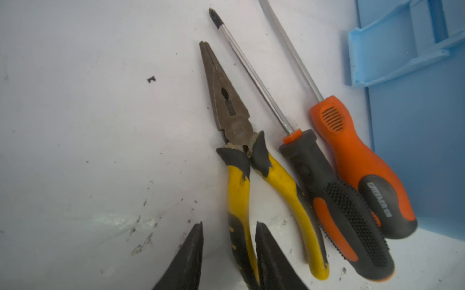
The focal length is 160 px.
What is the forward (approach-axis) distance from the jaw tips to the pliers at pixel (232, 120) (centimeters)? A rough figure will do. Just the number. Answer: 4
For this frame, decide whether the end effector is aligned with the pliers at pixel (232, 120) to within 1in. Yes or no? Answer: No
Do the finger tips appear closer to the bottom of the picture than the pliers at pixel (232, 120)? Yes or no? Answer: Yes
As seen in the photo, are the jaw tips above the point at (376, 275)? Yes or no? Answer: Yes
